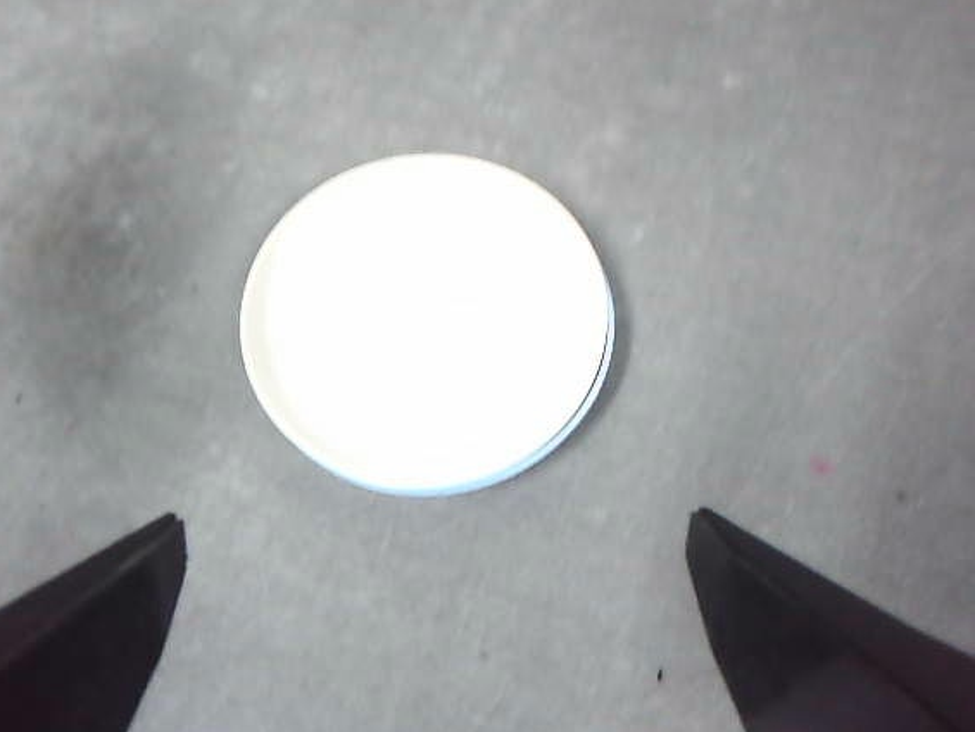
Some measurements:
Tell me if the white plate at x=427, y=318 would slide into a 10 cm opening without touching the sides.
No.
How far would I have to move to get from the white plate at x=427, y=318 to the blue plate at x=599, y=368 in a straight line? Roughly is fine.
11 cm.
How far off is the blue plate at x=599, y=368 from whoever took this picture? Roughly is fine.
41 cm.
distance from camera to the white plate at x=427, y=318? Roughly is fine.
46 cm.
